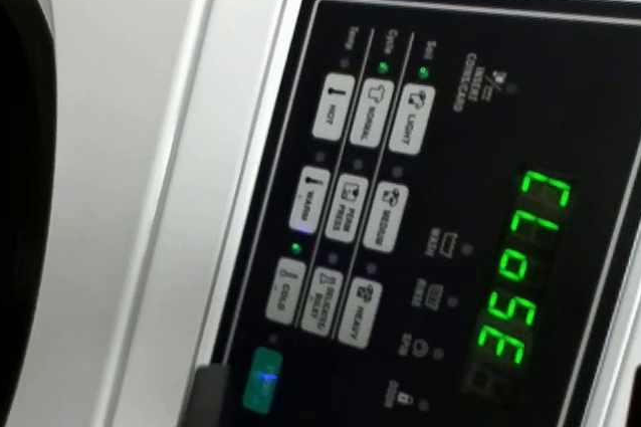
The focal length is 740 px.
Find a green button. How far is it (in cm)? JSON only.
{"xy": [261, 380], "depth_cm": 27.3}
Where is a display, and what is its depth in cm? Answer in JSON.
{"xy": [524, 266], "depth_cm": 23.3}
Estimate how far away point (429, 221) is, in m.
0.25
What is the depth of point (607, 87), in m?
0.22
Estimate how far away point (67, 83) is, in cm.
34.3
